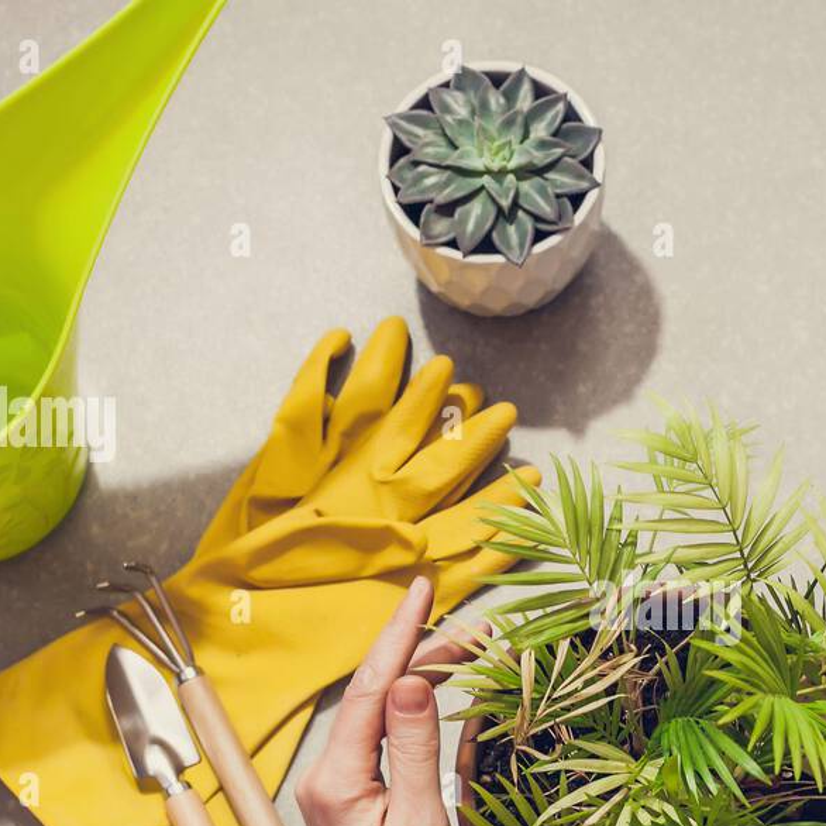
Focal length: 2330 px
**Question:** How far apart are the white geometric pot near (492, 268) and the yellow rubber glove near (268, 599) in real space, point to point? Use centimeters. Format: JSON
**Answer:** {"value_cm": 19.2}

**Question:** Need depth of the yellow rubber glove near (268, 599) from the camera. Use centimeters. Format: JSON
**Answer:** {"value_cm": 111.5}

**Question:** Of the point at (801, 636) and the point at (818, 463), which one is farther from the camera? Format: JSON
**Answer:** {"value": "point at (818, 463)"}

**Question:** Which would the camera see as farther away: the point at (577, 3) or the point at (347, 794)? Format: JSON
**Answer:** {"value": "point at (577, 3)"}

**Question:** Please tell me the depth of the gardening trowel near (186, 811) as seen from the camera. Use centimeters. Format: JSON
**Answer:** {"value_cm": 107.9}

